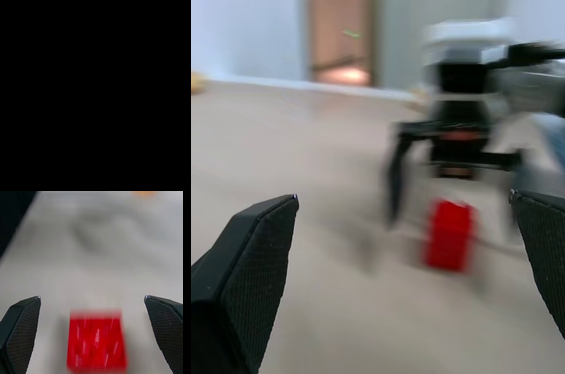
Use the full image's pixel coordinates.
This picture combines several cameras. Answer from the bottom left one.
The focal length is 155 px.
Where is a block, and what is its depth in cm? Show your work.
Location: (97, 341)
Edge pixels: (68, 343), (124, 343)
Span in pixels = 124 − 68 = 56 px
Real span ≈ 3.3 cm
Distance = focal length × real span ÷ span in pixels = 155 × 3.3 ÷ 56 = 9.1 cm
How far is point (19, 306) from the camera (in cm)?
7.6
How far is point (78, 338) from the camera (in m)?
0.095
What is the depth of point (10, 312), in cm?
7.1
